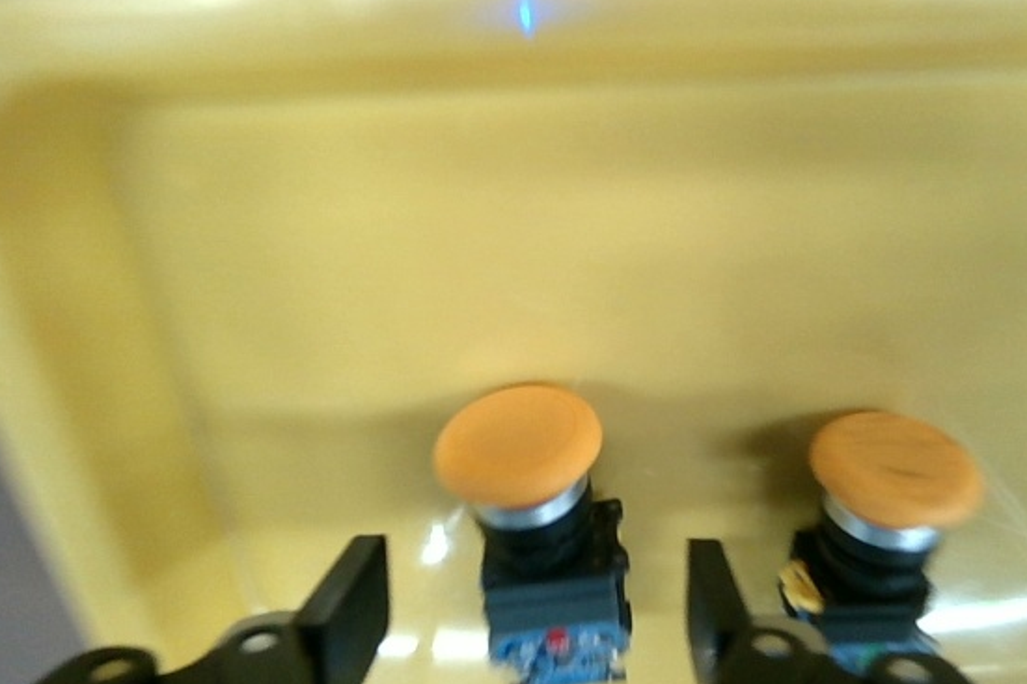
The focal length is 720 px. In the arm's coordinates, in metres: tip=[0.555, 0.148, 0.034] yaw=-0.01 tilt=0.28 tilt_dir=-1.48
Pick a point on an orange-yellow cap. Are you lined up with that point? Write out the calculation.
Orange-yellow cap: at (522, 442)
Spot straight below the gripper: (544, 552)
Offset right in the image ≈ -0.004 m
Offset up in the image ≈ 0.025 m
Image right, in the arm's axes = (cos(yaw), sin(yaw)) = (cos(-0.01), sin(-0.01)) = (1.000, -0.010)
Image up, in the arm's axes = (-sin(yaw), cos(yaw)) = (0.010, 1.000)
Move = offset right × image right + offset up × image up = -0.004 × (1.000, -0.010) + 0.025 × (0.010, 1.000) = (-0.004, 0.025) m
New position = tip + move = (0.555, 0.148) + (-0.004, 0.025) = (0.551, 0.173) m
Length of the move = √((-0.004)² + 0.025²) = 0.025 m
Lined up (within 0.02 m)? 0.025 ≥ 0.02, so no
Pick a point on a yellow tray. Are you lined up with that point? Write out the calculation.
Yellow tray: at (739, 196)
Spot straight below the gripper: (544, 552)
Offset right in the image ≈ 0.047 m
Offset up in the image ≈ 0.077 m
Image right, in the arm's axes = (cos(yaw), sin(yaw)) = (cos(-0.01), sin(-0.01)) = (1.000, -0.010)
Image up, in the arm's axes = (-sin(yaw), cos(yaw)) = (0.010, 1.000)
Move = offset right × image right + offset up × image up = 0.047 × (1.000, -0.010) + 0.077 × (0.010, 1.000) = (0.048, 0.077) m
New position = tip + move = (0.555, 0.148) + (0.048, 0.077) = (0.603, 0.225) m
Length of the move = √(0.048² + 0.077²) = 0.091 m
Lined up (within 0.02 m)? 0.091 ≥ 0.02, so no
